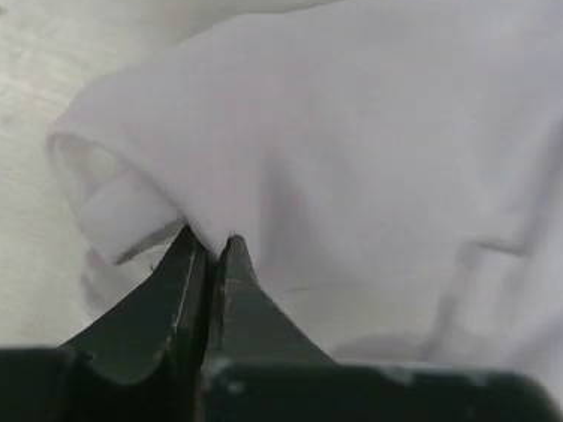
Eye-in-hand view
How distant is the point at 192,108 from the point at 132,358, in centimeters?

14.4 cm

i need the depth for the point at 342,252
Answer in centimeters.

23.8 cm

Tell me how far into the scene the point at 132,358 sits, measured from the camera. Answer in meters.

0.072 m

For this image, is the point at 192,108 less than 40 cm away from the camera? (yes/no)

yes

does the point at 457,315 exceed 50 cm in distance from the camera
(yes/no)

no

